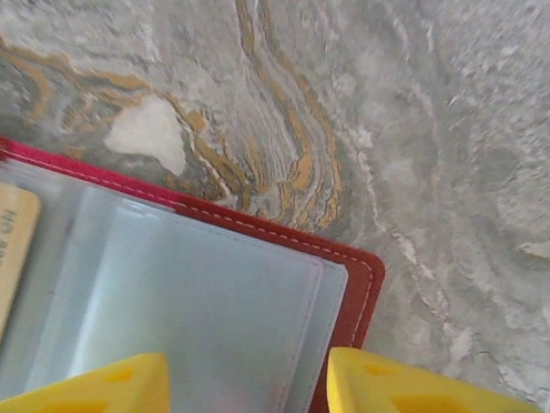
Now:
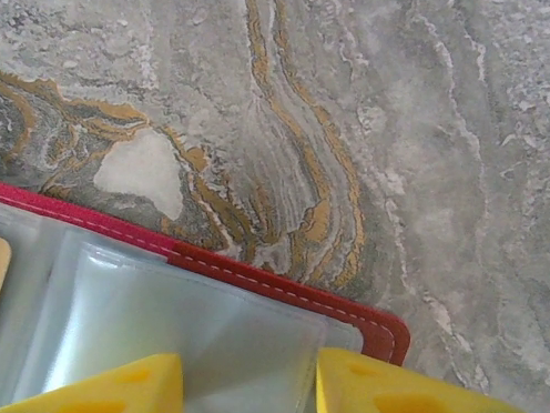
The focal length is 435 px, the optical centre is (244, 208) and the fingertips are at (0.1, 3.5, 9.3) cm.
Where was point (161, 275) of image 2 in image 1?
[173, 223]
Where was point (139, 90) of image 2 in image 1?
[143, 62]
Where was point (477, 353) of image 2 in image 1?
[437, 279]
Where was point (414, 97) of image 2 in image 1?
[377, 65]
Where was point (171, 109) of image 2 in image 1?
[172, 78]
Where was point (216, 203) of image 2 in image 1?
[215, 159]
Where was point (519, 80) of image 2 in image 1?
[460, 50]
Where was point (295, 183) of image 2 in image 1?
[281, 140]
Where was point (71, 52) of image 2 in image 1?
[81, 30]
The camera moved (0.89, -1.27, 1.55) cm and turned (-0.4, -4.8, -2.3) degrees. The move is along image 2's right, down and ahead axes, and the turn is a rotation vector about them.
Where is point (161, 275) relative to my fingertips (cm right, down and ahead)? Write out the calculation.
In image 1: (173, 223)
Lens distortion: small
Without the rotation = (173, 223) rotated by (0.4, 4.8, 2.3) degrees = (210, 218)
Parallax in y = 218 − 275 = -57 px
Pixels from centre = 218 − 208 = 10 px
Depth = (focal length × move down − pixels from centre × move ahead) ÷ parallax = (435 × (-1.27) − 10 × 1.55) ÷ (-57) = (-552.45 − 15.5) ÷ (-57) = -567.95 ÷ (-57) = 10.0 cm
Right of the camera = (x − centre x) × depth ÷ focal length = (161 − 244) × 10.0 ÷ 435 = -1.9 cm
Down from the camera = (y − centre y) × depth ÷ focal length = (275 − 208) × 10.0 ÷ 435 = 1.5 cm
From the fingertips = (right, down, depth) − fingertips = (-1.9, 1.5, 10.0) − (0.1, 3.5, 9.3) = (-2.0, -2.0, 0.7) cm
Between the fingers? maybe
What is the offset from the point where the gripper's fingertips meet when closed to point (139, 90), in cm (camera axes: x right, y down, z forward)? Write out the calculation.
In image 1: (143, 62)
Lens distortion: small
Without the rotation = (143, 62) rotated by (0.4, 4.8, 2.3) degrees = (186, 58)
Parallax in x = 186 − 139 = 47 px
Pixels from centre = 186 − 244 = -58 px
Depth = (focal length × move right − pixels from centre × move ahead) ÷ parallax = (435 × 0.89 − (-58) × 1.55) ÷ 47 = (387.15 − (-89.9)) ÷ 47 = 477.05 ÷ 47 = 10.2 cm
Right of the camera = (x − centre x) × depth ÷ focal length = (139 − 244) × 10.2 ÷ 435 = -2.5 cm
Down from the camera = (y − centre y) × depth ÷ focal length = (90 − 208) × 10.2 ÷ 435 = -2.8 cm
From the fingertips = (right, down, depth) − fingertips = (-2.5, -2.8, 10.2) − (0.1, 3.5, 9.3) = (-2.6, -6.3, 0.9) cm
Between the fingers? no
